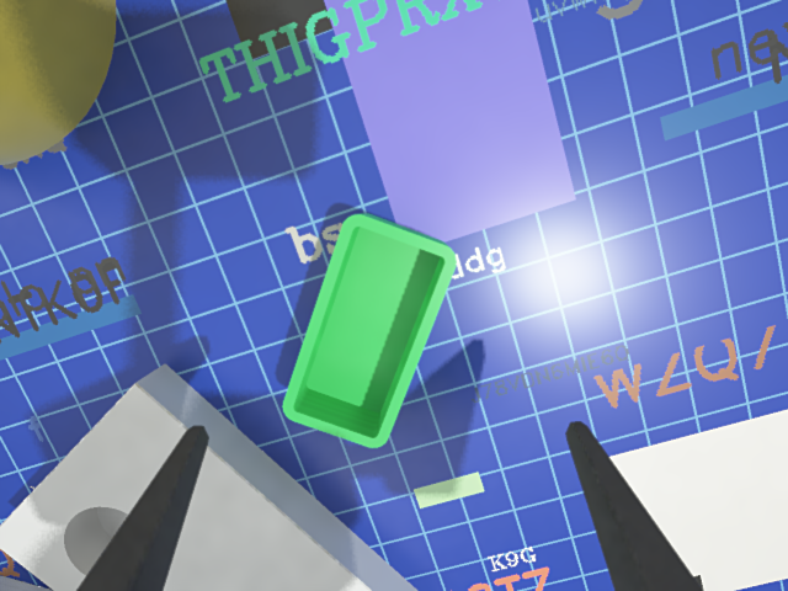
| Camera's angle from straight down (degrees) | 12 |
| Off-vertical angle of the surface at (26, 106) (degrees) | 7 |
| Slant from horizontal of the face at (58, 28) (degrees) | 83 |
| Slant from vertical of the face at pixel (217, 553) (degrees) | 90 |
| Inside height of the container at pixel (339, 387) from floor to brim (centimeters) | 2 |
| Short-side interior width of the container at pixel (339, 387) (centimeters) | 3 |
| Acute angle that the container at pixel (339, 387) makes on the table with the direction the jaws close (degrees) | 70 |
